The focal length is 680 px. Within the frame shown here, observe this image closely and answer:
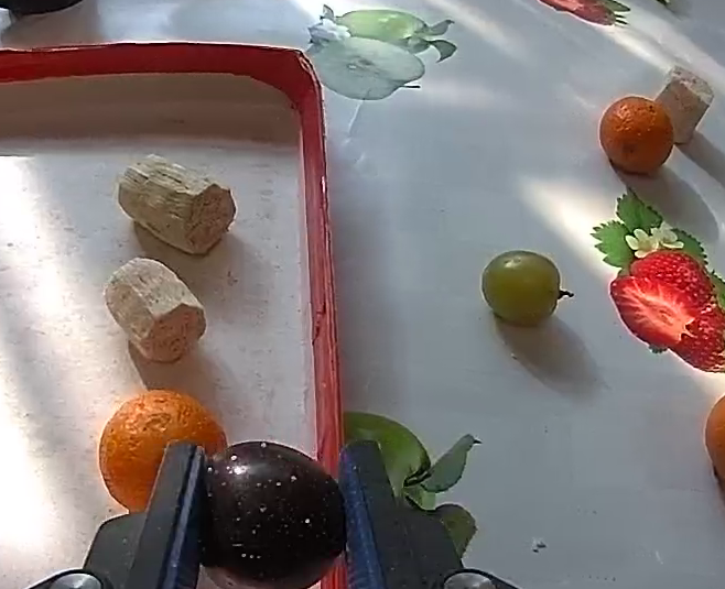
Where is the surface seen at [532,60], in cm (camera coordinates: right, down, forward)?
(9.7, -12.9, 35.5)

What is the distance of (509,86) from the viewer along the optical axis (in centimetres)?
33.5

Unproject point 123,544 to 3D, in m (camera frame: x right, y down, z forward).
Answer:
(-0.034, 0.037, 0.091)

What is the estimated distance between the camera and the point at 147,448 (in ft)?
0.531

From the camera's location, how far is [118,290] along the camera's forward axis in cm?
20.0

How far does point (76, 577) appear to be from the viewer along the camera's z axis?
0.256 ft

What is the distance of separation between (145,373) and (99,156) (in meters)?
0.109

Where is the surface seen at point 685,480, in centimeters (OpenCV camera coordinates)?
(11.3, 6.3, 20.9)

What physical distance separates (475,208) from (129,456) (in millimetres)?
172

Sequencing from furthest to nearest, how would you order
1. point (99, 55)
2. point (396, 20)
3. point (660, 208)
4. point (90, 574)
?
point (396, 20)
point (660, 208)
point (99, 55)
point (90, 574)

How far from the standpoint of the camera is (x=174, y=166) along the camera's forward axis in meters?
0.230

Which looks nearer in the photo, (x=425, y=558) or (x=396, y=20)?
(x=425, y=558)

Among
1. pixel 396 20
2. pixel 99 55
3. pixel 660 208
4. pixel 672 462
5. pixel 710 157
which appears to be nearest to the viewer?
pixel 672 462

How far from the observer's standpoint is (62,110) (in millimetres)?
278

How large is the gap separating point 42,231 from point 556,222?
20.6 cm

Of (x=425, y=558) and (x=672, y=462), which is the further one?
(x=672, y=462)

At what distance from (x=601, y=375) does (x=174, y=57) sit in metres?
0.218

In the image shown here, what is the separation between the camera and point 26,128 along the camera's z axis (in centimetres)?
27.0

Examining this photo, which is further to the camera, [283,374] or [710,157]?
[710,157]

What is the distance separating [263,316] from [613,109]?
0.619 feet

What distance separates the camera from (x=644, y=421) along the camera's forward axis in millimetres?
222

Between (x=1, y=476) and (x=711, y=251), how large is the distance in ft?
0.963

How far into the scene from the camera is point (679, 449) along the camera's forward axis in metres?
0.216
